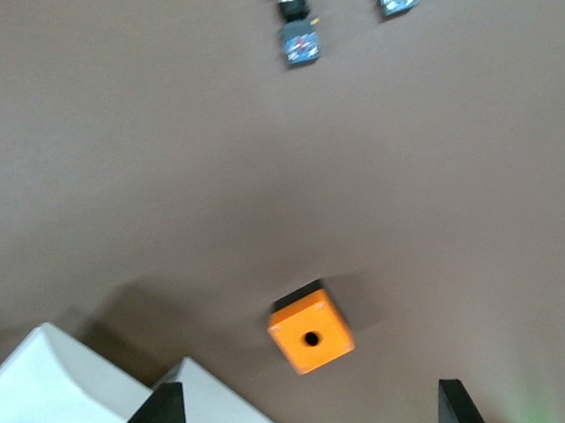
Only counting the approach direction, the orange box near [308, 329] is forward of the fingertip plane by 33.7 centimeters.
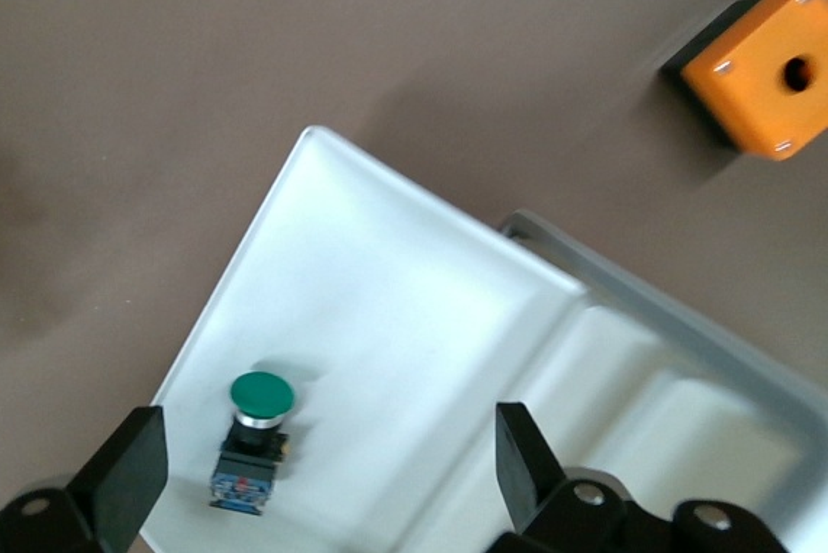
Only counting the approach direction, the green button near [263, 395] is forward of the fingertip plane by 14.9 centimeters.
